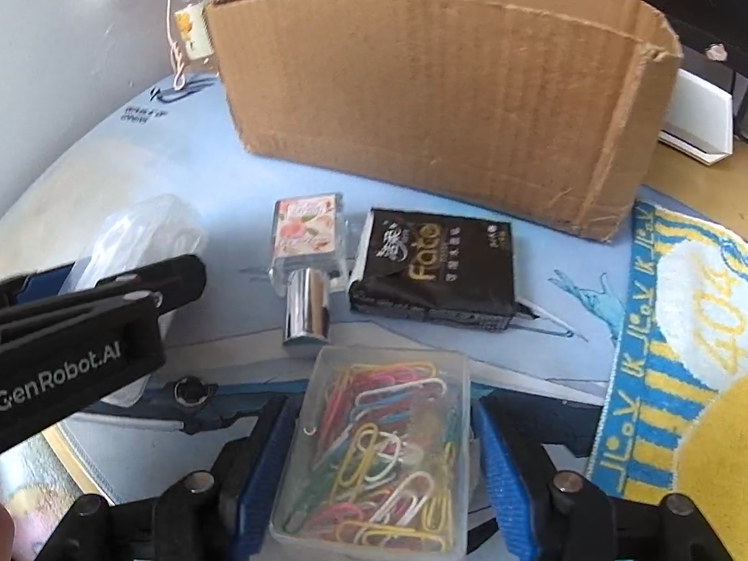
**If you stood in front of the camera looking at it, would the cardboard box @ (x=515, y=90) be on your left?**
Yes.

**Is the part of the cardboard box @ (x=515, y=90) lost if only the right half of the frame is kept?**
No.

